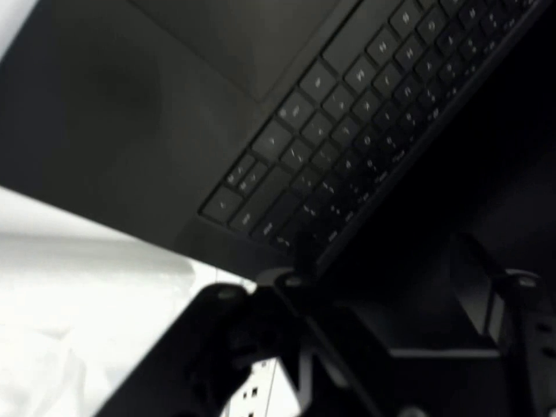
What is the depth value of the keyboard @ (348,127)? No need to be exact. Approximately 26 cm
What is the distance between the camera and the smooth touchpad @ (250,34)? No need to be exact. Approximately 21 cm
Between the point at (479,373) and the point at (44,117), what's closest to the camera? The point at (479,373)
